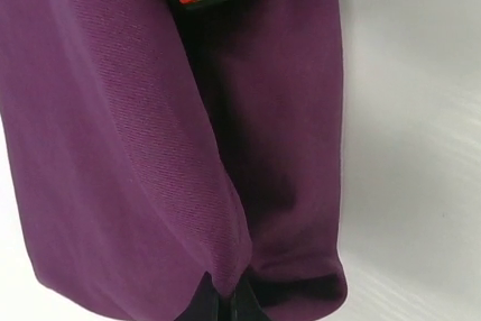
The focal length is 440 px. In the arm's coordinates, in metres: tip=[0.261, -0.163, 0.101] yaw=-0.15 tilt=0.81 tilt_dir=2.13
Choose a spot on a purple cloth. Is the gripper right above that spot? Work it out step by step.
Purple cloth: at (175, 149)
Where the gripper would land: (295, 245)
Offset right in the image: about -0.010 m
Offset up in the image: about 0.046 m
Image right, in the arm's axes = (cos(yaw), sin(yaw)) = (cos(-0.15), sin(-0.15)) = (0.989, -0.149)
Image up, in the arm's axes = (-sin(yaw), cos(yaw)) = (0.149, 0.989)
Move = offset right * image right + offset up * image up = -0.010 * (0.989, -0.149) + 0.046 * (0.149, 0.989) = (-0.003, 0.047) m
New position = tip + move = (0.261, -0.163) + (-0.003, 0.047) = (0.258, -0.116) m
Distance to move = sqrt((-0.003)^2 + 0.047^2) = 0.047 m
Lined up (within 0.02 m)? 0.047 >= 0.02, so no
